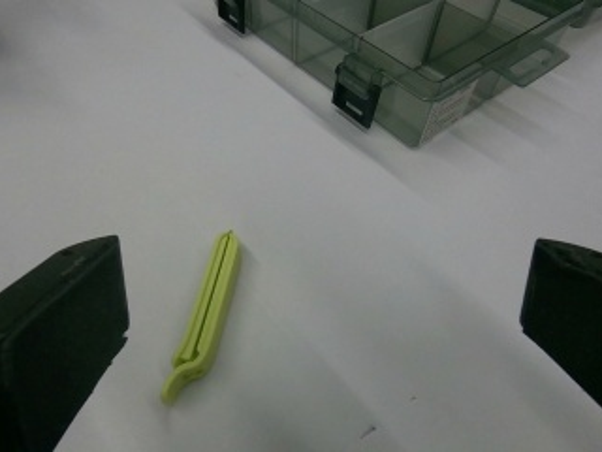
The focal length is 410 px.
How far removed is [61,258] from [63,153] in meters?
0.157

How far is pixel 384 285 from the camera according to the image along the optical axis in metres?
0.167

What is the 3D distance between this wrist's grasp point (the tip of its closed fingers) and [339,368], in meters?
0.055

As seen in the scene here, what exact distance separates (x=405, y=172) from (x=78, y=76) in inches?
7.97

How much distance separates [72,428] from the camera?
13.1cm

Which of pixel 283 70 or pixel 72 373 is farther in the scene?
pixel 283 70

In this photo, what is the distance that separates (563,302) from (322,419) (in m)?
0.087

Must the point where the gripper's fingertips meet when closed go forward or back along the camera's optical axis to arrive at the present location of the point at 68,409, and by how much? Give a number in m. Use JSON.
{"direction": "back", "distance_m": 0.046}

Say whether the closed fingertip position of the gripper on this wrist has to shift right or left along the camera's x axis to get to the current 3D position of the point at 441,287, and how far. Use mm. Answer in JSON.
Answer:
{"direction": "right", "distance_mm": 52}

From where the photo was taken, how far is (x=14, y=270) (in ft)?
0.540

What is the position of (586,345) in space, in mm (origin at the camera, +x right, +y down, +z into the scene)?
(52, 22, 76)

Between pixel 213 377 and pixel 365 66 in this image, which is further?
pixel 365 66

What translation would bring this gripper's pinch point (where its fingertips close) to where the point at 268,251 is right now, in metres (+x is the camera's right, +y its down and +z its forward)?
(-0.020, 0.002, 0.062)

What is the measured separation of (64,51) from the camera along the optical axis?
0.847ft

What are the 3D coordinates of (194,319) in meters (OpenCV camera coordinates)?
(-0.038, 0.033, 0.143)

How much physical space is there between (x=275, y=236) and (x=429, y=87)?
0.308 feet

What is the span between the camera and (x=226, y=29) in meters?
0.279

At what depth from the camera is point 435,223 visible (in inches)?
7.34

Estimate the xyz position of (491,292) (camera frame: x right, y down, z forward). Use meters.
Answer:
(0.077, 0.027, 0.167)

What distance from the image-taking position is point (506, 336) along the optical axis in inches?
6.16

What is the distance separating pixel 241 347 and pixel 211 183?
3.26 inches

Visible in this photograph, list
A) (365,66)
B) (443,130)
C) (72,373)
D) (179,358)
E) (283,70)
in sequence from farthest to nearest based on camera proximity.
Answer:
(283,70) → (443,130) → (365,66) → (179,358) → (72,373)

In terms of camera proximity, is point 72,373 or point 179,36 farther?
point 179,36

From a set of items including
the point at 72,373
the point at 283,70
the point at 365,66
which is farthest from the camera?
the point at 283,70

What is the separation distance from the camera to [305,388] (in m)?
0.142

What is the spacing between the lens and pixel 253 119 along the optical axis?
0.736 ft

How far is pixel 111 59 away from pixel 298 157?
0.146 metres
